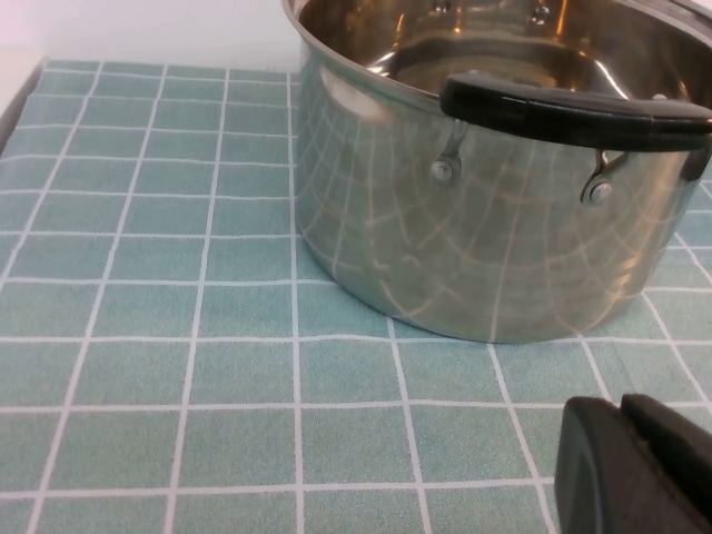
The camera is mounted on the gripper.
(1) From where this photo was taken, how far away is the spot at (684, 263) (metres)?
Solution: 0.315
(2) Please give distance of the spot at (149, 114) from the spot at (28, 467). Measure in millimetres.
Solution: 225
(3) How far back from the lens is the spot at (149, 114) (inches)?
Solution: 14.8
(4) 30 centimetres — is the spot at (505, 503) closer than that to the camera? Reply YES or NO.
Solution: YES
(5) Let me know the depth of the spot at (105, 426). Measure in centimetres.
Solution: 22.3
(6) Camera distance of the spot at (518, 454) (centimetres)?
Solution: 22.7
